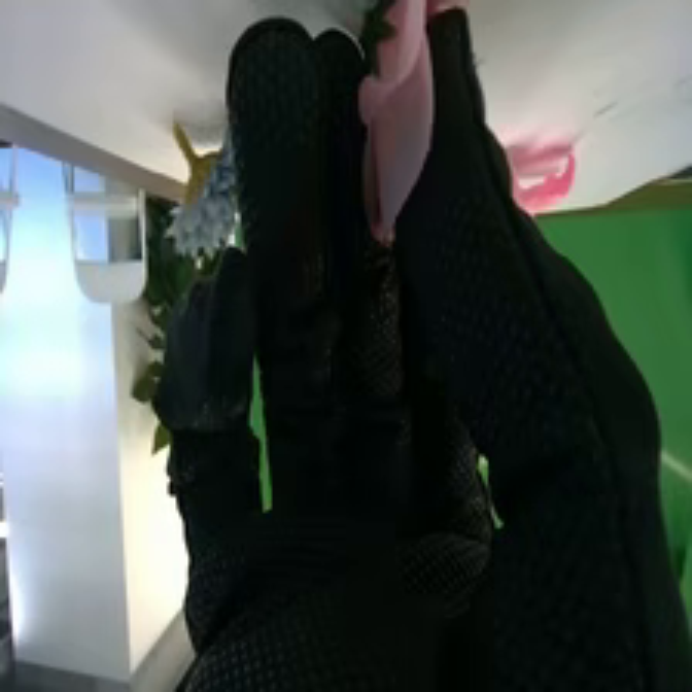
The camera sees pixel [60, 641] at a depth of 2.58 m.
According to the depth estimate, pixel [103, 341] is 2.43 m from the camera.
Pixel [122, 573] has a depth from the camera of 2.50 m.
